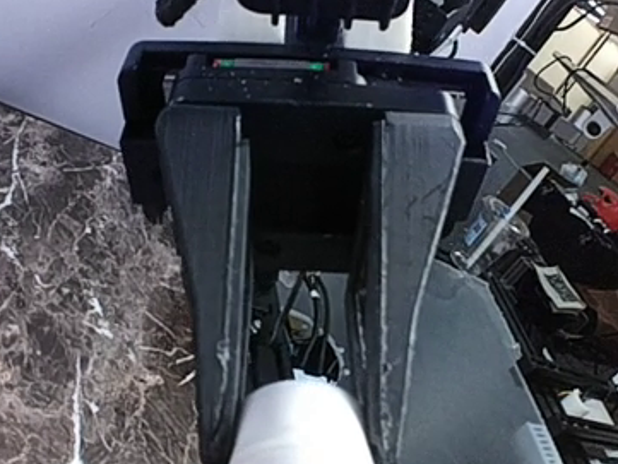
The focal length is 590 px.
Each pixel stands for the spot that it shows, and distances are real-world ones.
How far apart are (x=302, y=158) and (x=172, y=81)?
0.040 m

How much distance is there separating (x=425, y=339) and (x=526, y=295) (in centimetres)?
255.9

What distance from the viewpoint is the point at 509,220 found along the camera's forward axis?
0.943 metres

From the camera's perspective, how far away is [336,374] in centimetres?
58.8

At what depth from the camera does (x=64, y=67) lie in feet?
2.196

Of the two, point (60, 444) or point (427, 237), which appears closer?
point (427, 237)

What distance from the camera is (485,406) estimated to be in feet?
2.308

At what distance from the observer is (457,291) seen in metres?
0.907

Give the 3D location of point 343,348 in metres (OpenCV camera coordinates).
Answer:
(0.037, 0.126, 0.627)

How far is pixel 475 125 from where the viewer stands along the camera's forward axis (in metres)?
0.155

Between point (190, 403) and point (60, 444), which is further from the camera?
point (190, 403)

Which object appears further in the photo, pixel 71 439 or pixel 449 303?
pixel 449 303

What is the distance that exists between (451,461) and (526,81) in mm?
511

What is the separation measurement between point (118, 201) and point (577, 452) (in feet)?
2.311

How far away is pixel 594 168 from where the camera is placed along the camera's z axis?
14.087 ft

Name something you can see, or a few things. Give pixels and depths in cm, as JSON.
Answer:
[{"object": "dark crossbar", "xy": [309, 76], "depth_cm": 14.1}]

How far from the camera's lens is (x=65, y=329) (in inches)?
17.38

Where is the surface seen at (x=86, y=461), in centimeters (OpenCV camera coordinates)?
(-15.4, 15.8, 36.6)
